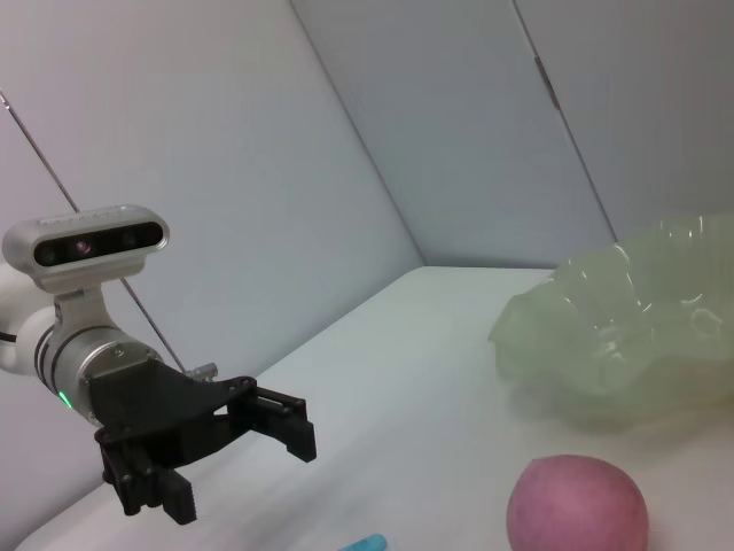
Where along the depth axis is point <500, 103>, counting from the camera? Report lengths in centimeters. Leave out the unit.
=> 65.8
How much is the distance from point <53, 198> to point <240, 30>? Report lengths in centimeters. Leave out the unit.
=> 30.7
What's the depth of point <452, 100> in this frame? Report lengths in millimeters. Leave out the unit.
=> 722
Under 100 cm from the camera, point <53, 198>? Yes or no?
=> yes
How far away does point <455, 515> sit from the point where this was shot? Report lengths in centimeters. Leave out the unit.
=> 43.8
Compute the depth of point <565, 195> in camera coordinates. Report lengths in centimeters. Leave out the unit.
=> 65.2
